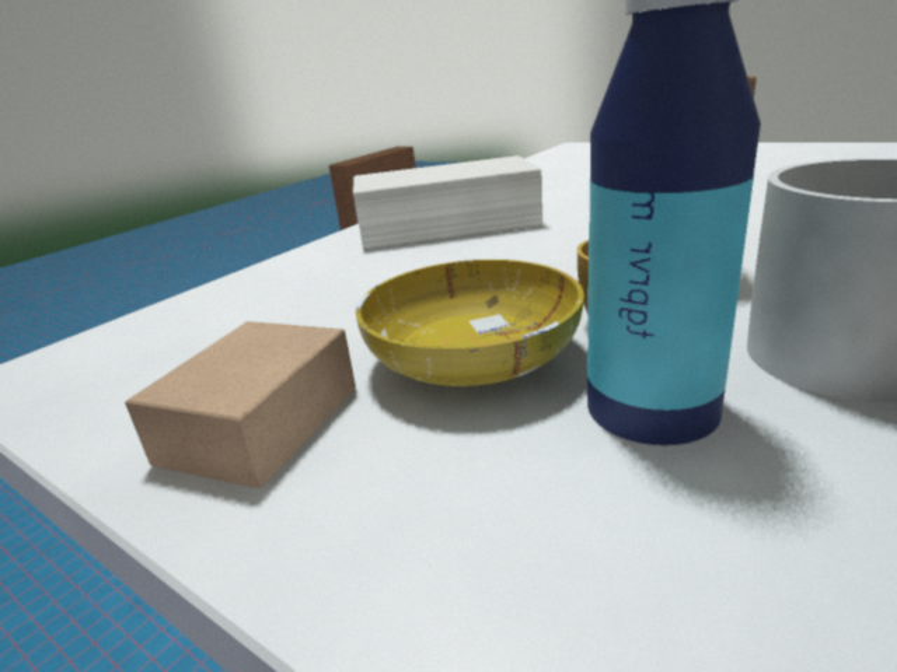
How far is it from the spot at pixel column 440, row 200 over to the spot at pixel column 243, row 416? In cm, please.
28
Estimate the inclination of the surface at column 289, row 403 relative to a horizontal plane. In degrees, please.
90
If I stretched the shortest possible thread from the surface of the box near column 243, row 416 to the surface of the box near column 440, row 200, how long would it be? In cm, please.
19
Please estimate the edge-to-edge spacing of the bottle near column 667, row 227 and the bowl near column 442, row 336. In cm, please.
1
